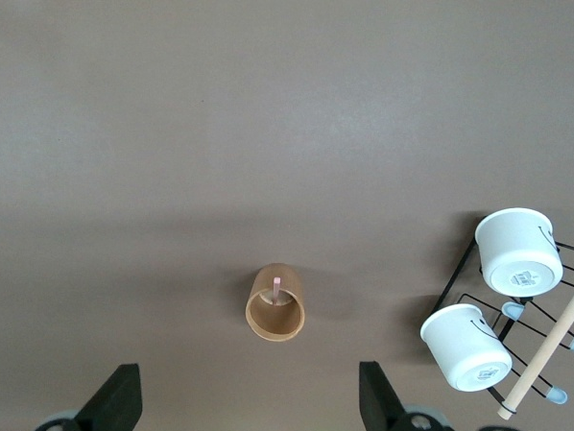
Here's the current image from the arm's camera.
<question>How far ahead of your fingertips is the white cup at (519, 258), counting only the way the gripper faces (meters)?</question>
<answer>0.290</answer>
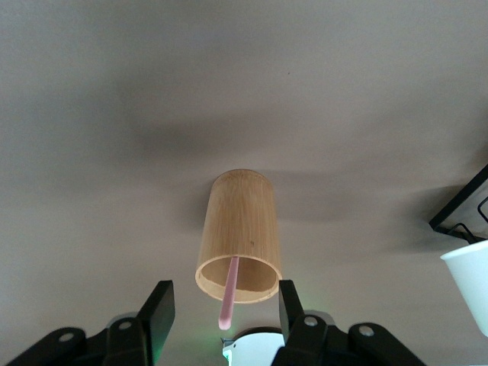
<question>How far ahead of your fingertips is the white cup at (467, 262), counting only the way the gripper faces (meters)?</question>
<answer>0.126</answer>
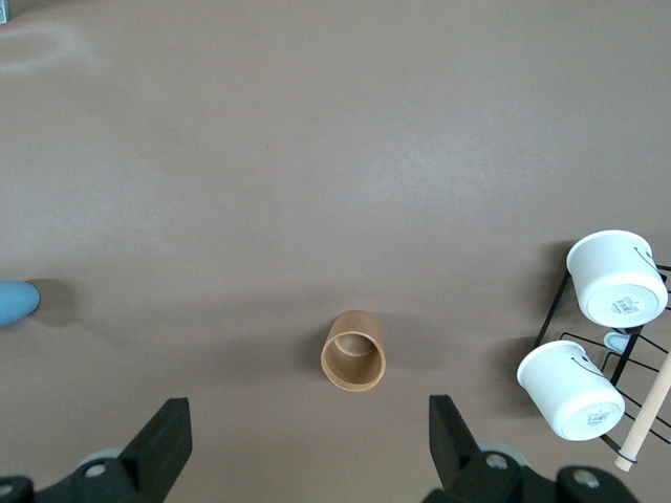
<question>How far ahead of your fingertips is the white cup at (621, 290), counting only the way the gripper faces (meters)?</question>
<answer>0.289</answer>
